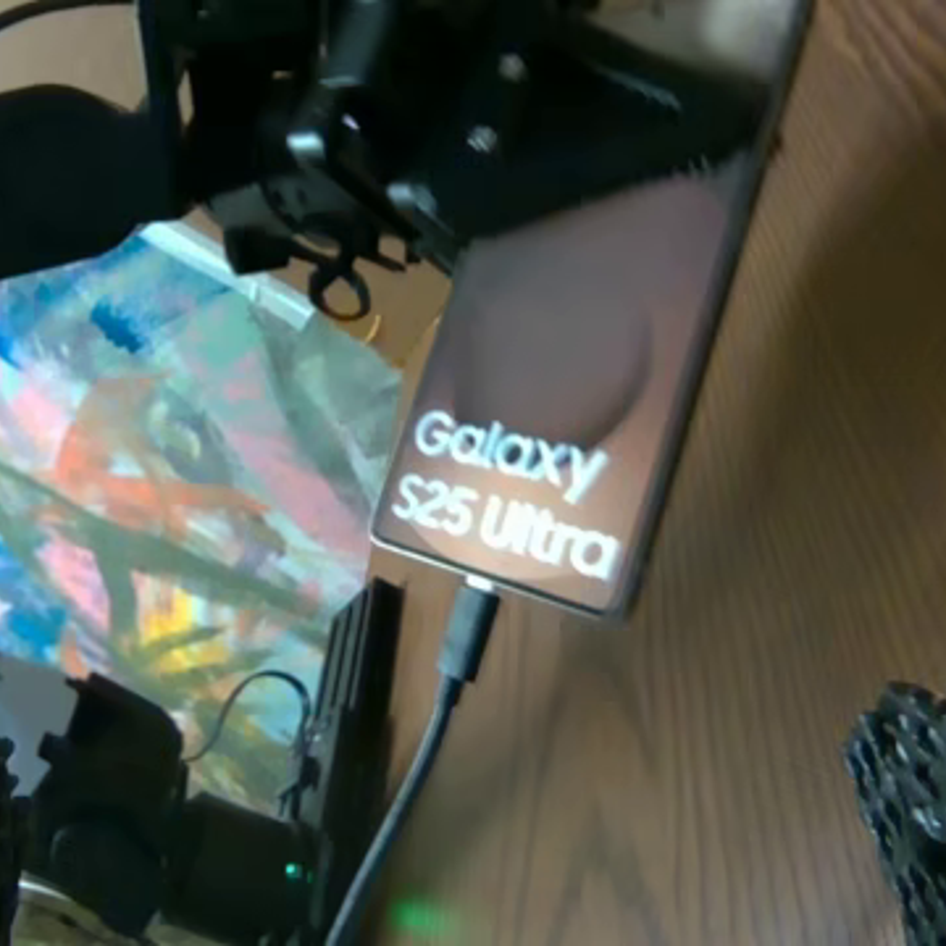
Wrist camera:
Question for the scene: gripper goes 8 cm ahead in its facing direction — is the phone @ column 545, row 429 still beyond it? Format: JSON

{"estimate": true}

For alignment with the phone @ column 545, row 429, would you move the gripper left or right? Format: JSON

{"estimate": "right"}

